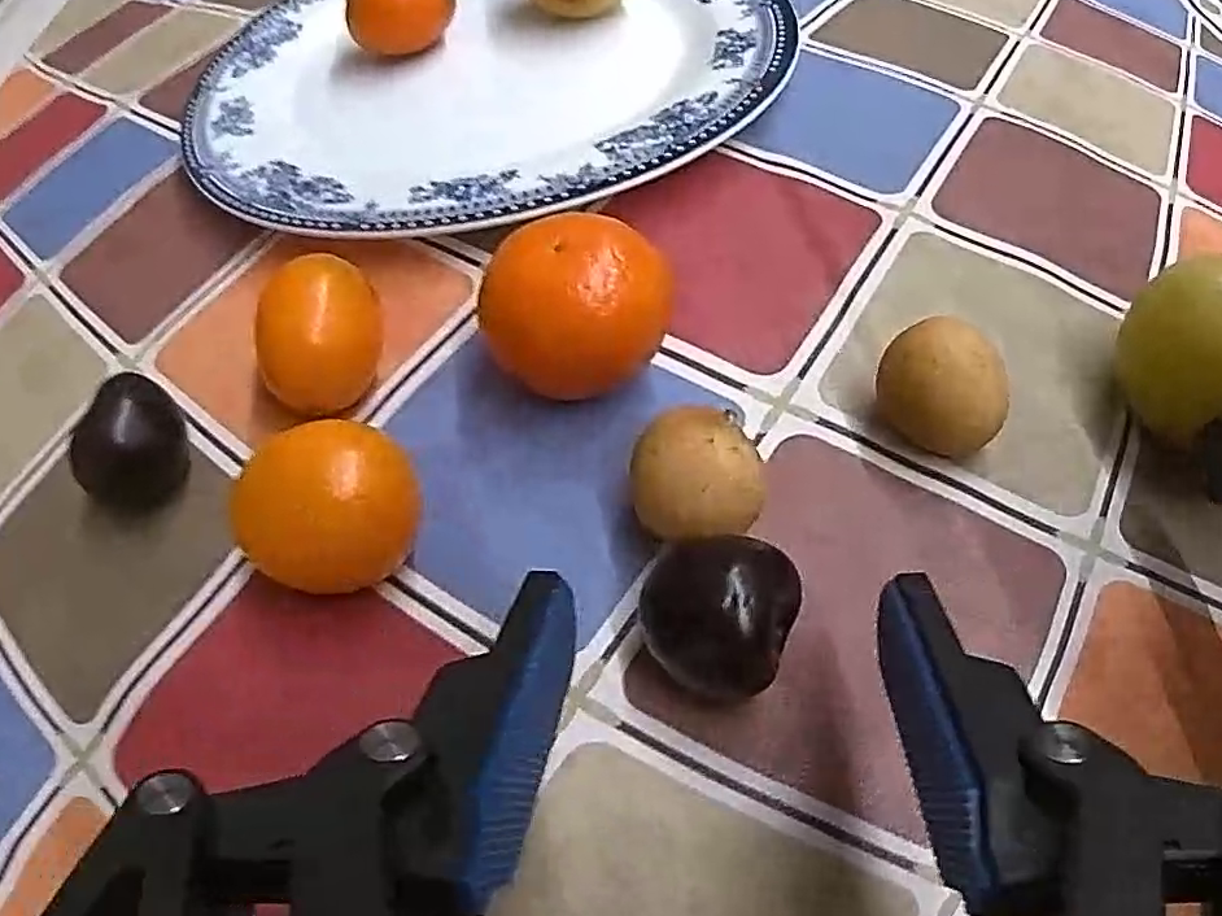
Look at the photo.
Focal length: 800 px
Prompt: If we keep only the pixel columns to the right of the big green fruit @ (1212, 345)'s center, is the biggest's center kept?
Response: no

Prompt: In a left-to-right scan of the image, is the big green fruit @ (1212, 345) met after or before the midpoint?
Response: after

